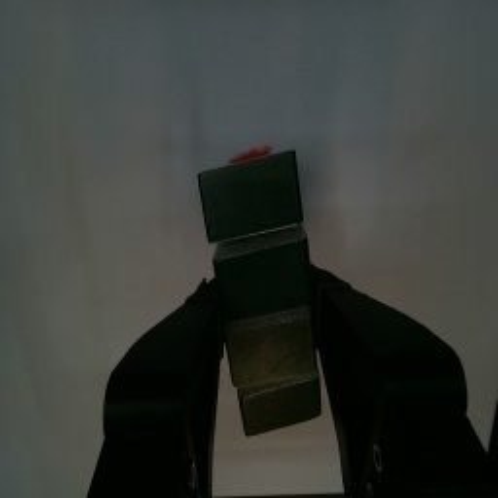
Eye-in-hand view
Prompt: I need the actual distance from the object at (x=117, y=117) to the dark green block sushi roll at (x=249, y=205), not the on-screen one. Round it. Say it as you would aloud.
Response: Four inches.

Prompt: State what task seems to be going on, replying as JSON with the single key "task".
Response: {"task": "grasping or stacking blocks with a gripper"}

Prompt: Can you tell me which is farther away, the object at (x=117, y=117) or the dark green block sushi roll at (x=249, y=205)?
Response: The object at (x=117, y=117).

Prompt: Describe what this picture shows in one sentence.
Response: In a dim view, two black gripper fingers sit on either side of a row of dark green and olive blocks, with a small patch of red at the far end, against a plain pale grey background.

